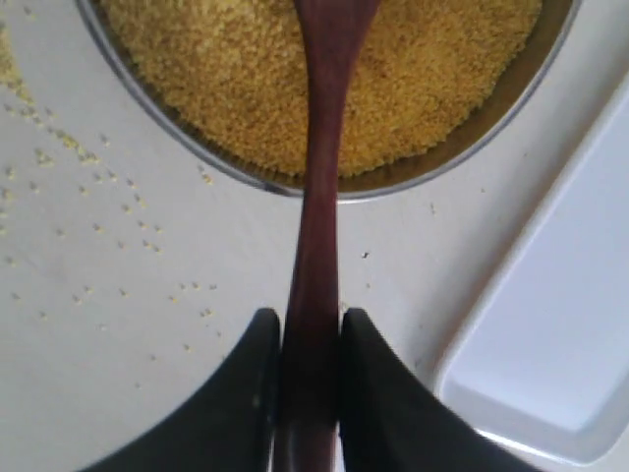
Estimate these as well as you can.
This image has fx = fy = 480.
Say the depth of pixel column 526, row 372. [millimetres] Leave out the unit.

300

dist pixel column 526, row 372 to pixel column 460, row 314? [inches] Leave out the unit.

3.0

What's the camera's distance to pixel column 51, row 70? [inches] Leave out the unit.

6.1

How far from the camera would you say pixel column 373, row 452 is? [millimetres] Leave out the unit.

68

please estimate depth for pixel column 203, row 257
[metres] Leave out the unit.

0.197

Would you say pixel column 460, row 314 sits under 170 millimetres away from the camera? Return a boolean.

false

